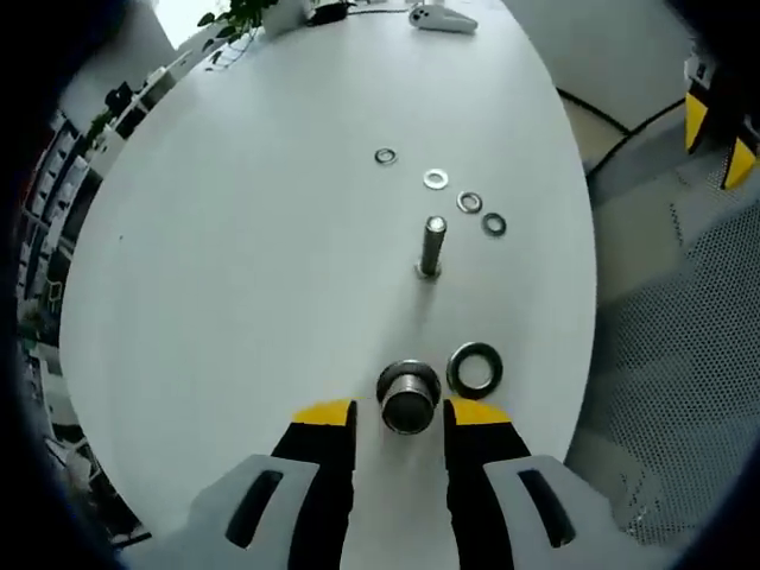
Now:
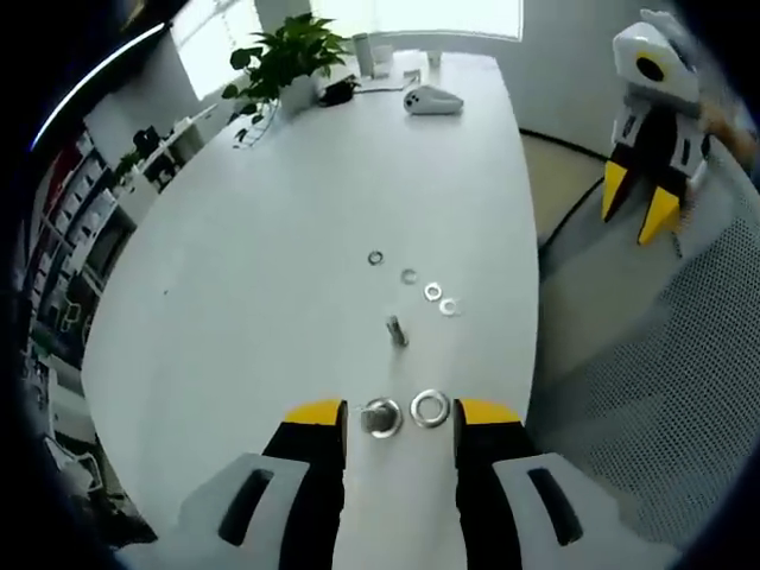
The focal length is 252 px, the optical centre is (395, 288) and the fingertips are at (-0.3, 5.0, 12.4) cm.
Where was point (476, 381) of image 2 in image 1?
[534, 328]
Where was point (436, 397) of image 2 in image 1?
[482, 353]
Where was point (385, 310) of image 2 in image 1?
[402, 223]
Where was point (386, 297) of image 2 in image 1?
[402, 206]
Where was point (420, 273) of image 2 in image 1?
[449, 177]
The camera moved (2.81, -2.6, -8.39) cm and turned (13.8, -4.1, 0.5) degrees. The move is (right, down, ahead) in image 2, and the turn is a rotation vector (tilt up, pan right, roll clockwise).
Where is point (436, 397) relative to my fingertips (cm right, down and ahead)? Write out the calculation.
Match in image 1: (482, 353)
Lens distortion: small
Corrected for the turn = (482, 353) rotated by (-13.8, 4.1, -0.5) degrees = (514, 426)
Shift in x = 514 − 436 = 78 px
Pixels from centre = 514 − 395 = 119 px
Depth = (focal length × move right − pixels from centre × move ahead) / shift = (252 × 2.81 − 119 × (-8.39)) / 78 = (708.12 − (-998.41)) / 78 = 1706.53 / 78 = 21.9 cm
Right of the camera ≈ 3.9 cm
Down from the camera ≈ 10.2 cm
Offset = (right, down, depth) − fingertips = (3.9, 10.2, 21.9) − (-0.3, 5.0, 12.4) = (4.2, 5.2, 9.5) cm
Would closing now pinch that exact spot? no
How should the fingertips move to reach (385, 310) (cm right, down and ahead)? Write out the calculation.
Match in image 1: (402, 223)
Lens distortion: small
Corrected for the turn = (402, 223) rotated by (-13.8, 4.1, -0.5) degrees = (419, 285)
Shift in x = 419 − 385 = 34 px
Pixels from centre = 419 − 395 = 24 px
Depth = (focal length × move right − pixels from centre × move ahead) / shift = (252 × 2.81 − 24 × (-8.39)) / 34 = (708.12 − (-201.36)) / 34 = 909.48 / 34 = 26.7 cm
Right of the camera = (x − centre x) × depth / focal length = (385 − 395) × 26.7 / 252 = -1.1 cm
Down from the camera = (y − centre y) × depth / focal length = (310 − 288) × 26.7 / 252 = 2.3 cm
Offset = (right, down, depth) − fingertips = (-1.1, 2.3, 26.7) − (-0.3, 5.0, 12.4) = (-0.8, -2.7, 14.3) cm
Would closing now pinch that exact spot? no
